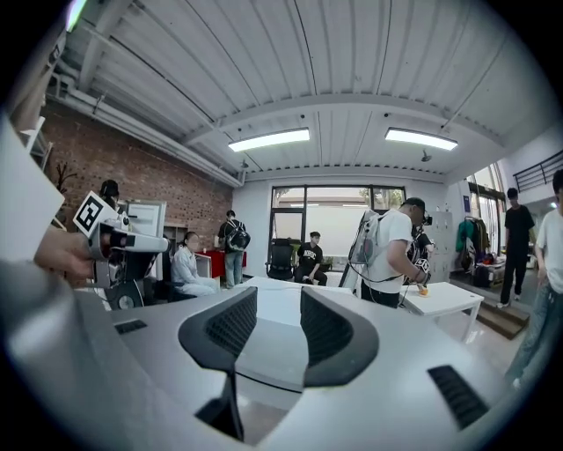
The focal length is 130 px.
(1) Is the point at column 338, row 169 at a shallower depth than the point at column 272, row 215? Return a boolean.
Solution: true
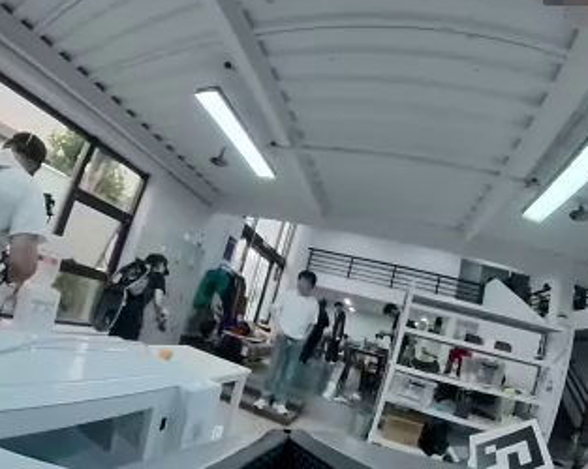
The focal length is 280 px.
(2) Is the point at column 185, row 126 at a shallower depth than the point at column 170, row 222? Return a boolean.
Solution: true
